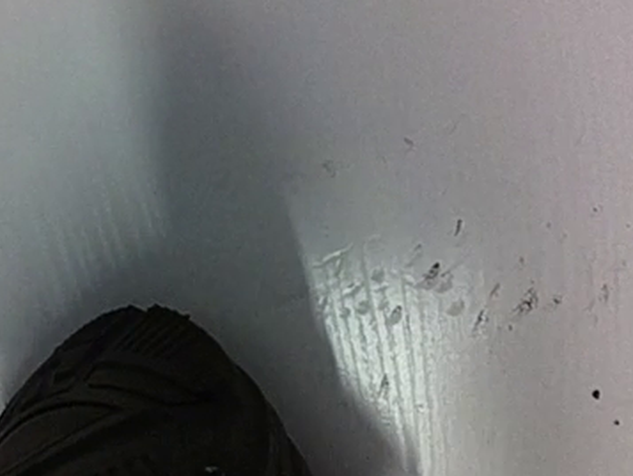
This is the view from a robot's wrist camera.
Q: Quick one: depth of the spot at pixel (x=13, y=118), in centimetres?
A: around 14.7 centimetres
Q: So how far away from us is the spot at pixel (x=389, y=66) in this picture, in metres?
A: around 0.135 metres
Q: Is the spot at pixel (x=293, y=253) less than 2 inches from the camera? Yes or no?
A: no
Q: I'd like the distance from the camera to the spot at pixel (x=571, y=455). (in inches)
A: around 6.4 inches
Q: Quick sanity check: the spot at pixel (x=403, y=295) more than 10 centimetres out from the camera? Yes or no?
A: yes
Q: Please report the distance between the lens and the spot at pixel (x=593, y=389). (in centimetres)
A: around 15.5 centimetres
